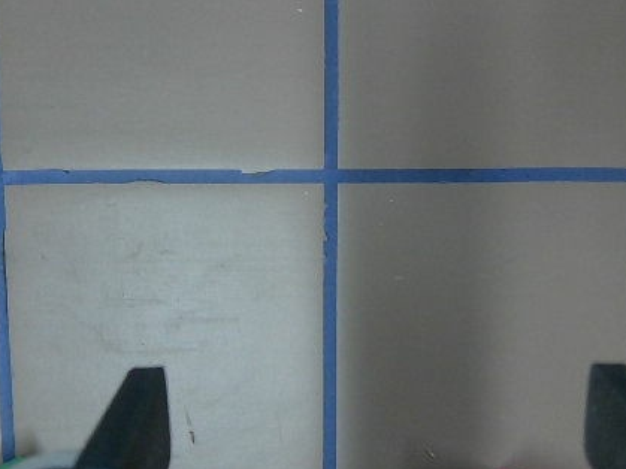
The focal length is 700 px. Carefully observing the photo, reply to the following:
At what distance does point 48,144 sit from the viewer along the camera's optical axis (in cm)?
49.7

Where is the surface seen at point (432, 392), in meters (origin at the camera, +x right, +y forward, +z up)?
(0.088, 0.516, -0.116)

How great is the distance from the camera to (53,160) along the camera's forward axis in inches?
19.61

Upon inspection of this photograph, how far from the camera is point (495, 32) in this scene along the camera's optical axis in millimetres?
479

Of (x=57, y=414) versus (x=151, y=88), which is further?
(x=57, y=414)

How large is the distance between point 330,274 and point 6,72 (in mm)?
269

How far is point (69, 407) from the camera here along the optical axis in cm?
52.4

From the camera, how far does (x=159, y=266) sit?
50.8cm

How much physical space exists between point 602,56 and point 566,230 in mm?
125

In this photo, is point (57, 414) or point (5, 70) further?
point (57, 414)

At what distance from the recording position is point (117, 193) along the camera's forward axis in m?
0.501

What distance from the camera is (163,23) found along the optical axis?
1.585 feet

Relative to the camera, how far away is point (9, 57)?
1.603ft

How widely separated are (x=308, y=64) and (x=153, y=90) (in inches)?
4.35

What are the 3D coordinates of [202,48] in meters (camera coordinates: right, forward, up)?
(-0.077, 0.485, 0.130)

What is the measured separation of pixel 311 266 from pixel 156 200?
0.396 ft

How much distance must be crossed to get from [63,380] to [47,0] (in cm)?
27.2

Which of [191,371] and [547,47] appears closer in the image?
[547,47]

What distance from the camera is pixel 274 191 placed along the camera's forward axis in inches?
19.61

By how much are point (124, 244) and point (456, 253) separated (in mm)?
239

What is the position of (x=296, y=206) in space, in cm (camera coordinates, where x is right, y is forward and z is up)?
(-1.2, 49.9, 2.0)
